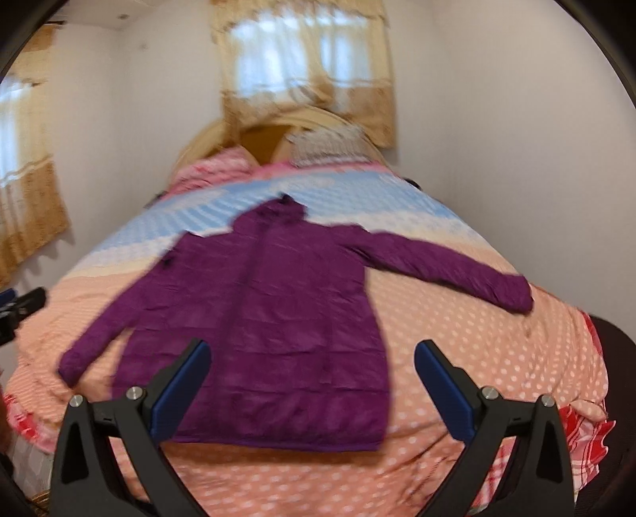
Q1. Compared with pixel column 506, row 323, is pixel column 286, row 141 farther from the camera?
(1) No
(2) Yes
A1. 2

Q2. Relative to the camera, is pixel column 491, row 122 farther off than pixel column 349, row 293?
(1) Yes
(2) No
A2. 1

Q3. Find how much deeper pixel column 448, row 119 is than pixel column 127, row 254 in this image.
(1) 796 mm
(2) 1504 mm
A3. 1

